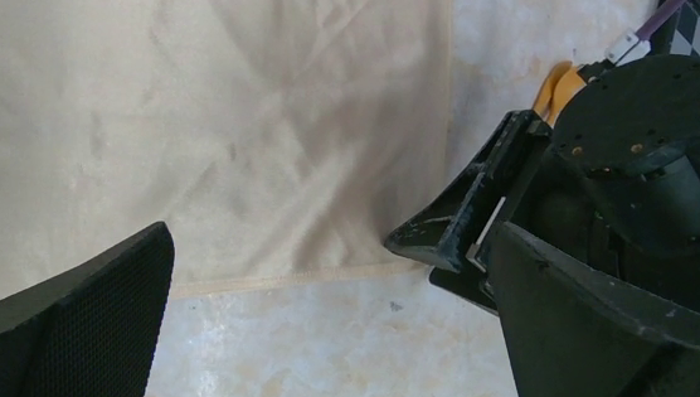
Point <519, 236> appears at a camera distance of 13.5 centimeters.
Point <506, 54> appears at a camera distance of 43.0 centimeters.
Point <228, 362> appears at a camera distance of 31.8 centimeters.
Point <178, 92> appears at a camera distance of 28.7 centimeters.
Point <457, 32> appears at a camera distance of 39.9 centimeters.
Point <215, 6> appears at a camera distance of 29.5 centimeters.
